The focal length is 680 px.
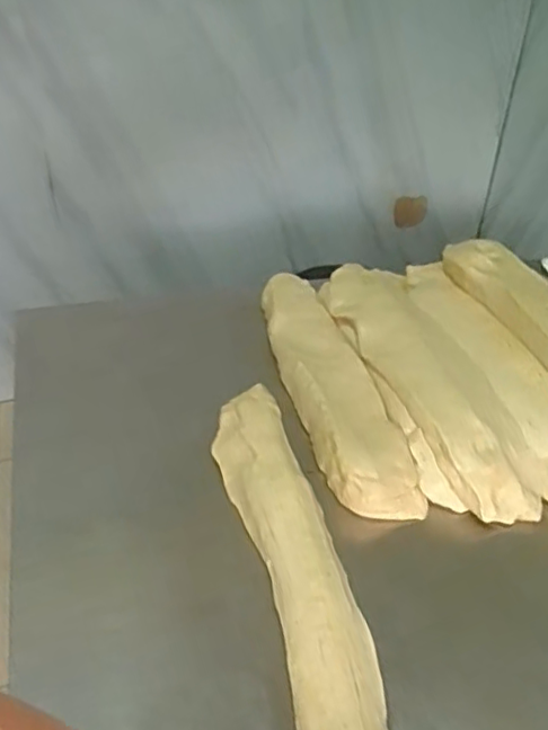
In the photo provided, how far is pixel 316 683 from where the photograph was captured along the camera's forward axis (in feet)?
1.84

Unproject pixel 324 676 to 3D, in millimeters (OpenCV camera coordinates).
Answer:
(43, 263, 560)

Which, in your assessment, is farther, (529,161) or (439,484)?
(529,161)

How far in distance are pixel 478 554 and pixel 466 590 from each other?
0.06 m

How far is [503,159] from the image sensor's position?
81.93 inches

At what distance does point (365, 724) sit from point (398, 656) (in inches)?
4.80

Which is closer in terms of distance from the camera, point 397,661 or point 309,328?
point 397,661

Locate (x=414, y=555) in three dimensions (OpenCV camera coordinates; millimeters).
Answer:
(156, 212, 733)

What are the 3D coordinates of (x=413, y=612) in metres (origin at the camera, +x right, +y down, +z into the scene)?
(0.142, 0.252, 0.670)

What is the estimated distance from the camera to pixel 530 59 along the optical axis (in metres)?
1.86

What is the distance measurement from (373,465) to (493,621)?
0.21 m

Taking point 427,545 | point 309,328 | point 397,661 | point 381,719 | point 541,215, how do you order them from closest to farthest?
point 381,719, point 397,661, point 427,545, point 309,328, point 541,215

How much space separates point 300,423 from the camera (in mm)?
917

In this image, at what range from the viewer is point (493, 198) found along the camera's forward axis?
2.14 m

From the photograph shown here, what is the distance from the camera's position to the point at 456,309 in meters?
1.03

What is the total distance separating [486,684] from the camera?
604 millimetres

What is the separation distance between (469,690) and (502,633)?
0.245ft

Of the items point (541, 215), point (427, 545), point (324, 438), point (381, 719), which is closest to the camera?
point (381, 719)

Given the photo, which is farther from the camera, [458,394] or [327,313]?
[327,313]

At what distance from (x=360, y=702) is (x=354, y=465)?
0.29 m

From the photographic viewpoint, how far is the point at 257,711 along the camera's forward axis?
56.9cm

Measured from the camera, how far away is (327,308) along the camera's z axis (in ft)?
3.63

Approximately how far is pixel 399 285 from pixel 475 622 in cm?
64.1
